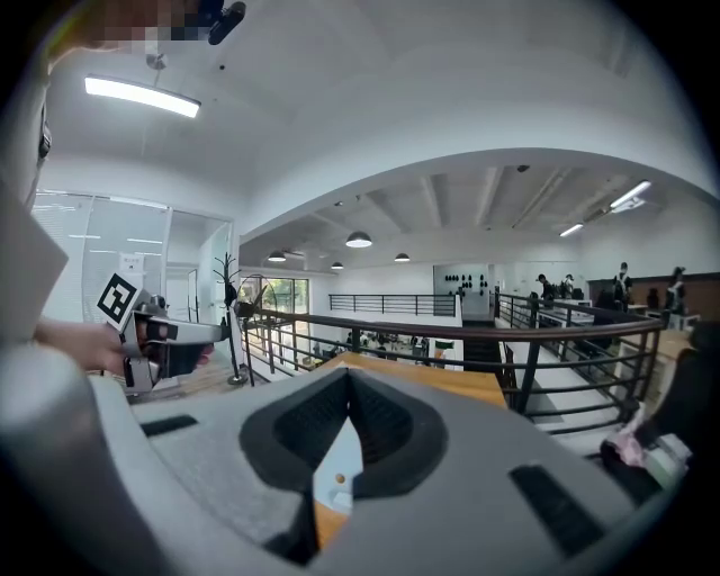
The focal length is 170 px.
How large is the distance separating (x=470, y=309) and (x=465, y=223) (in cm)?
363.4

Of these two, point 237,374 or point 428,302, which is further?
point 428,302

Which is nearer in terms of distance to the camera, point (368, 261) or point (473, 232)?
point (473, 232)

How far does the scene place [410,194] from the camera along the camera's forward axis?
3.894 m

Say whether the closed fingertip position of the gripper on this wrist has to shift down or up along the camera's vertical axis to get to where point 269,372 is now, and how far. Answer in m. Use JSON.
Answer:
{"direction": "down", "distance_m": 1.165}

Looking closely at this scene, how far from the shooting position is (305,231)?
6.097 metres

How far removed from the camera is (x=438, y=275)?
275.03 inches

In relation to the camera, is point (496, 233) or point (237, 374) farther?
point (496, 233)

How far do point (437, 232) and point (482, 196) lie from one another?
250.5 centimetres

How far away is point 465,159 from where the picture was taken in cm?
89.7

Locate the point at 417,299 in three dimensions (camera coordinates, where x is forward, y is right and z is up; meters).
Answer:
(6.725, 2.726, -0.501)

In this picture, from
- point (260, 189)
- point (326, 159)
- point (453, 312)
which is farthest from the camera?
point (453, 312)

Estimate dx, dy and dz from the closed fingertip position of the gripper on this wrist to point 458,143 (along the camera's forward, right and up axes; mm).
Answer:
(754, 754, 1063)

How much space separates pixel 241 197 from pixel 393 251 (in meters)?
5.790

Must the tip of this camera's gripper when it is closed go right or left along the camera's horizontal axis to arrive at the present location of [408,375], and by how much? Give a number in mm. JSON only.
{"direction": "right", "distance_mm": 329}

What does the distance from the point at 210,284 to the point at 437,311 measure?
7235 mm

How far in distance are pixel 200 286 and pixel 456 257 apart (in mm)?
7810

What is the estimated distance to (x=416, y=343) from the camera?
23.854 ft

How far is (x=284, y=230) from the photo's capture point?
5740mm

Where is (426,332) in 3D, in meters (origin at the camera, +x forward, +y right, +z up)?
(1.053, 0.498, -0.297)

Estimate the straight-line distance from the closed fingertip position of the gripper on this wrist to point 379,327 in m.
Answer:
1.193

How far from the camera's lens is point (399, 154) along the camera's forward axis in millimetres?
1094

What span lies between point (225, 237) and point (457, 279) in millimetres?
7947

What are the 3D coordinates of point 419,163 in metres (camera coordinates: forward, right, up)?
(1.035, 0.492, 0.907)

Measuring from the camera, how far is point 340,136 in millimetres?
1423

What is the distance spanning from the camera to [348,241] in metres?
3.205

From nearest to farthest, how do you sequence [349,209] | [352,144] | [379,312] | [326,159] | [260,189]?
[352,144]
[326,159]
[260,189]
[349,209]
[379,312]
